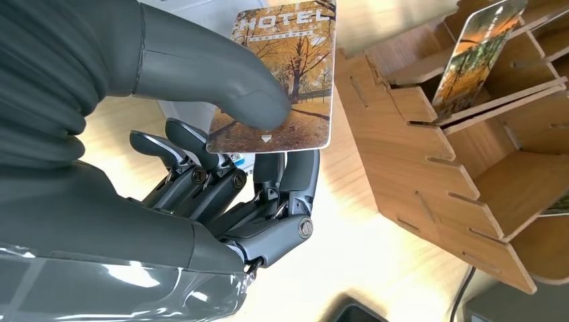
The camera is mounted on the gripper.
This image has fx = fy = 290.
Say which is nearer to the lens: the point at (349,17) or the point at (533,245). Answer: The point at (533,245).
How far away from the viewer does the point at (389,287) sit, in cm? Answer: 31.8 cm.
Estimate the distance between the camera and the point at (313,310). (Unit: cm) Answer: 28.6 cm.
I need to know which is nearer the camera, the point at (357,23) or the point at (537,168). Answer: The point at (537,168).
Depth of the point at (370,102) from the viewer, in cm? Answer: 21.8 cm.
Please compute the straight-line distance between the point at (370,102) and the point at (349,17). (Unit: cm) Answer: 8.8 cm.
